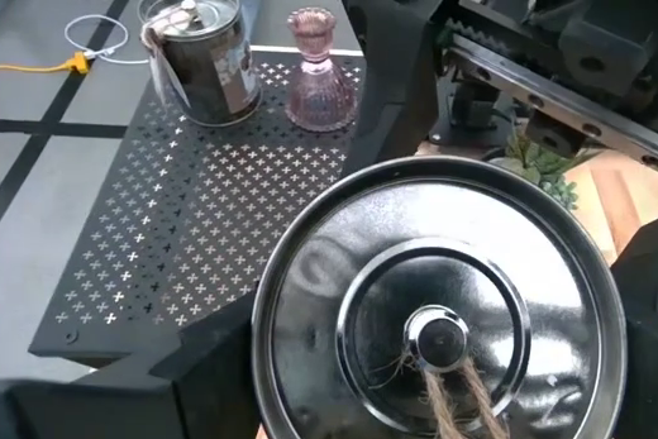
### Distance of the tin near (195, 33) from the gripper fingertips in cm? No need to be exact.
About 31 centimeters from the tin near (195, 33).

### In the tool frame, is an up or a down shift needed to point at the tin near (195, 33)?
The gripper should go up.

